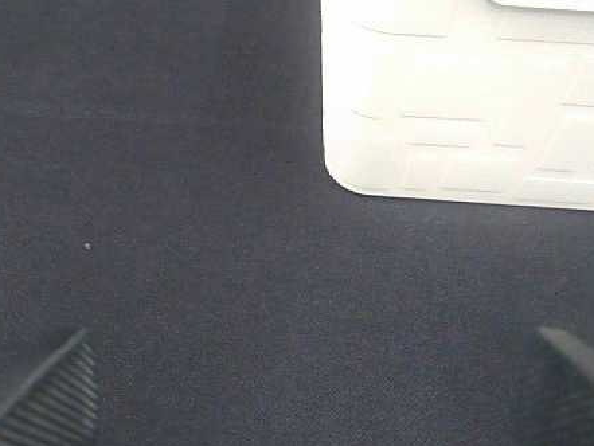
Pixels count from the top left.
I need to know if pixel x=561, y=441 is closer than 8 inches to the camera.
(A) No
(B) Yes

(B)

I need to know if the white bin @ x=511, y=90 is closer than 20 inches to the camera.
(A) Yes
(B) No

(A)

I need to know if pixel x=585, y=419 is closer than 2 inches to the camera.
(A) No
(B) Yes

(A)

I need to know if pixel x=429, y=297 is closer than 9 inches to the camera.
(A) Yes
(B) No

(B)

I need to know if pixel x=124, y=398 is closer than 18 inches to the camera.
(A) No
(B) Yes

(B)

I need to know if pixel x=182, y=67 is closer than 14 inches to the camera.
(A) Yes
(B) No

(B)

